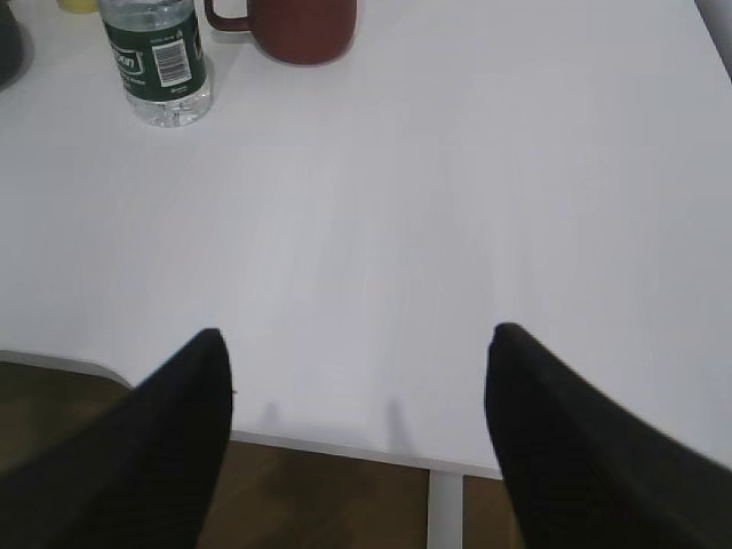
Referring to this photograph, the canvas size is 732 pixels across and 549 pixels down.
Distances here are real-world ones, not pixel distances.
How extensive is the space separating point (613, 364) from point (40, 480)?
1.055 ft

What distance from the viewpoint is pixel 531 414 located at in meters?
0.096

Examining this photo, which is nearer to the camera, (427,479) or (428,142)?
(427,479)

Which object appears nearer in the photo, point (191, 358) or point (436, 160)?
point (191, 358)

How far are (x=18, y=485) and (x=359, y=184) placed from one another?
344mm

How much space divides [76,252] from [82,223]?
2.3 cm

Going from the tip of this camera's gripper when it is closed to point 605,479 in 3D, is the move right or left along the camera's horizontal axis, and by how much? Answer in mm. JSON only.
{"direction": "right", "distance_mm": 30}

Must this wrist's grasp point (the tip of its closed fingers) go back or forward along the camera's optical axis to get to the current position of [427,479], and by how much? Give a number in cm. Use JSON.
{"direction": "forward", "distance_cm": 18.0}

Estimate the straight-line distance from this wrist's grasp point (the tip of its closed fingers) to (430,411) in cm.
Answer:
19.7

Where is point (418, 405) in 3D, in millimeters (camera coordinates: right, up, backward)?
(27, -83, -307)

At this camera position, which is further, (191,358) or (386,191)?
(386,191)

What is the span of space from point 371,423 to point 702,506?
0.818 feet

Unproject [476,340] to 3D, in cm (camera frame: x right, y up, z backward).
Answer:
(6.4, -5.1, -33.3)

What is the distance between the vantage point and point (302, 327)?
330 millimetres

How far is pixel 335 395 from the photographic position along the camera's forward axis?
1.008 feet

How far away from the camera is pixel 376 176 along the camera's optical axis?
0.406m

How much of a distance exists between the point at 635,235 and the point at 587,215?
34 millimetres

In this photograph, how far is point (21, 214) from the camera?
367mm

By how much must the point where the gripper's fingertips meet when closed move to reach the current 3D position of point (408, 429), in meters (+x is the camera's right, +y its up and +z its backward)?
(0.023, -0.068, -0.178)

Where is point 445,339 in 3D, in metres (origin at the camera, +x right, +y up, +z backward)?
(0.045, -0.051, -0.332)

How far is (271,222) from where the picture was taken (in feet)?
1.233

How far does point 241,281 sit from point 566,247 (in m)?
0.215

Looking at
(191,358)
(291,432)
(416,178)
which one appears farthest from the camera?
(416,178)

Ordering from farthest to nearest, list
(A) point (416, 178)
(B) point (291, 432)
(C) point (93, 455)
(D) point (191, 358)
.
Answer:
(A) point (416, 178) → (B) point (291, 432) → (D) point (191, 358) → (C) point (93, 455)

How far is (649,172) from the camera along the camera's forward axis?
0.425 metres

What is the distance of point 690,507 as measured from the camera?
0.198 ft

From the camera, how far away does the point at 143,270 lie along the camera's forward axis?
0.347m
